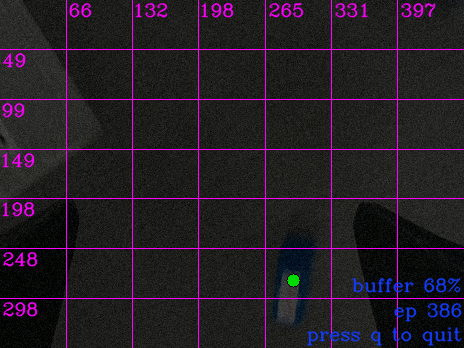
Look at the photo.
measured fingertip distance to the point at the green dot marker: 12.7 cm.
